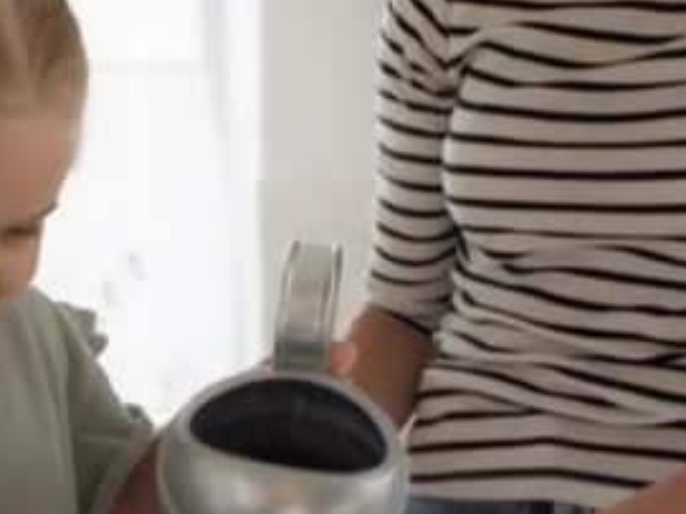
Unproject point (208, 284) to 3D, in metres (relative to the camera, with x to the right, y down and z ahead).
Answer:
(-0.22, 0.05, 3.26)

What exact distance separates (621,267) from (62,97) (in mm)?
359

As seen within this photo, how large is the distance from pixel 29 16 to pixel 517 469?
394 millimetres

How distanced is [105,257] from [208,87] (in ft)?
1.13

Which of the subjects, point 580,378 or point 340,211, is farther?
point 340,211

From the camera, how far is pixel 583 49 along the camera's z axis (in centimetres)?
107

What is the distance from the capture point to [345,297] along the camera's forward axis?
10.6 ft

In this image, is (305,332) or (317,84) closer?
(305,332)

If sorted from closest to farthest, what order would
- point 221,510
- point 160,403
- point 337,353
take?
point 221,510 < point 337,353 < point 160,403

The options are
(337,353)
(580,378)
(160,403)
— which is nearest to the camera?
(337,353)

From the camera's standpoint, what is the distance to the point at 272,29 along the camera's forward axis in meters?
3.25

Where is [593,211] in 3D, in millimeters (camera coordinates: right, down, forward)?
(133, -24, 1047)

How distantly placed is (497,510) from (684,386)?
12 centimetres

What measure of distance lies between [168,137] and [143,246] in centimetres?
19

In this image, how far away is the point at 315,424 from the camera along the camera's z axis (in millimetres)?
793

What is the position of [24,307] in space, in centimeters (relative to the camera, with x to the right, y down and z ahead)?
(-15, 2, 93)

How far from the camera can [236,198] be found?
10.8ft

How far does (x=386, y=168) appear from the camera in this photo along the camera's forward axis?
46.2 inches

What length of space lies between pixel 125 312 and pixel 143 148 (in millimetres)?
273

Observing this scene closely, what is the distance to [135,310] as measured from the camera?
3.21m

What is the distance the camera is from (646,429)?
1.04 m

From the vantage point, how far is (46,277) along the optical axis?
3131 millimetres

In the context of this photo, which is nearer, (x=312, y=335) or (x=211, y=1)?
(x=312, y=335)
